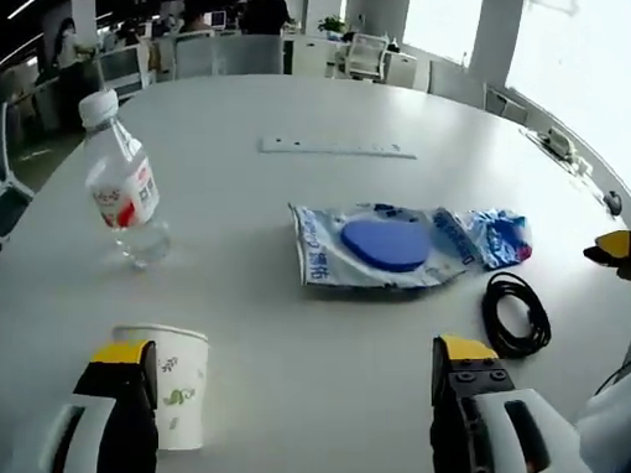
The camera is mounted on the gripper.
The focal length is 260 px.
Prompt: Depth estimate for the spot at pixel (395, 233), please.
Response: The camera is 28.8 centimeters from the spot at pixel (395, 233).

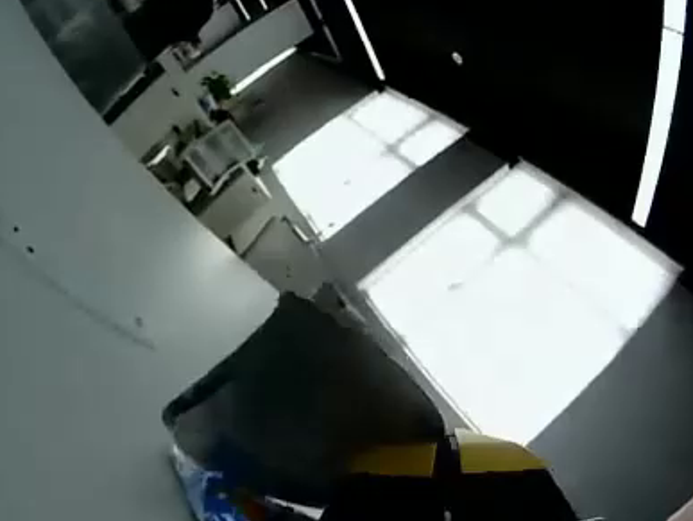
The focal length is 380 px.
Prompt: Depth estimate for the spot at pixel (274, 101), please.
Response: The camera is 566.4 centimeters from the spot at pixel (274, 101).

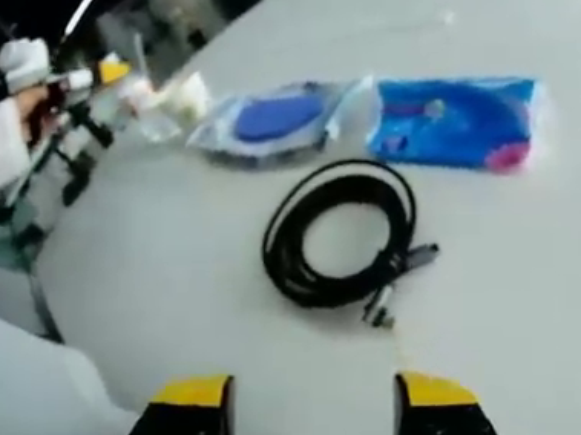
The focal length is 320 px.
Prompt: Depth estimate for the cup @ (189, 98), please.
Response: The camera is 39.7 centimeters from the cup @ (189, 98).

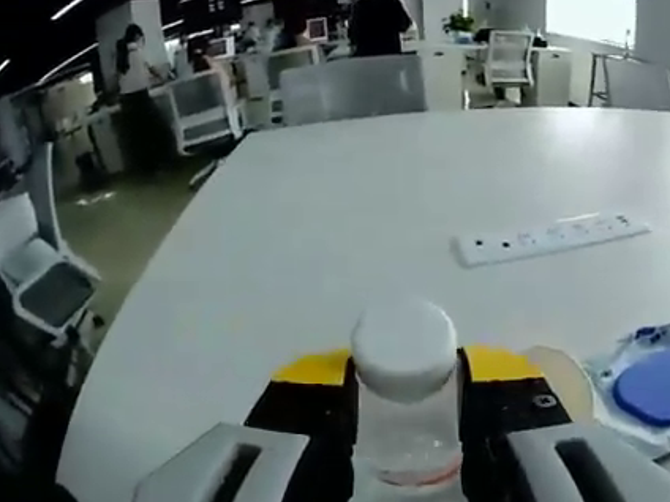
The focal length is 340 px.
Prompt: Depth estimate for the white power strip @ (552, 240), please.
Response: The camera is 34.8 centimeters from the white power strip @ (552, 240).

